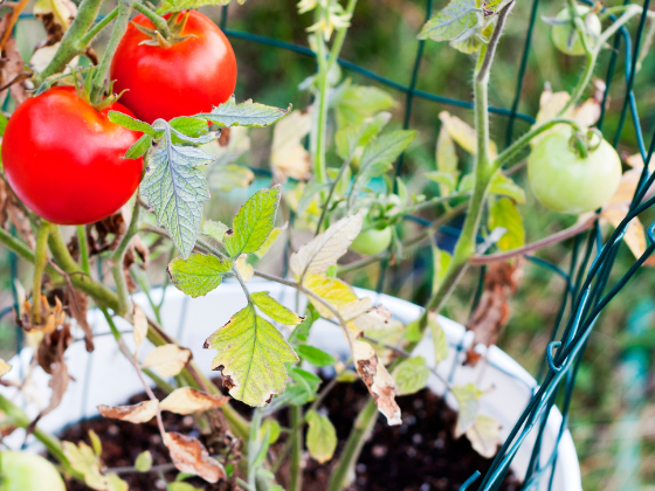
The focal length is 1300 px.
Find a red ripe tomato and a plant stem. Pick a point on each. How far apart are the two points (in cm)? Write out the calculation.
Red ripe tomato: pixel (69, 158), depth ≈ 50.8 cm
Plant stem: pixel (67, 465), depth ≈ 69.7 cm
Offset across the image ≈ 14.7 cm
Depth offset = 69.7 − 50.8 = 18.9 cm
Distance = √(offset across the image² + depth offset²) = √(14.7² + 18.9²) = 23.9 cm
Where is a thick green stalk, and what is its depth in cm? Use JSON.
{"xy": [343, 474], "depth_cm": 73.2}
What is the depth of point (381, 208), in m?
0.64
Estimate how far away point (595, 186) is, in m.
0.59
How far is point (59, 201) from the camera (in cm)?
51.9
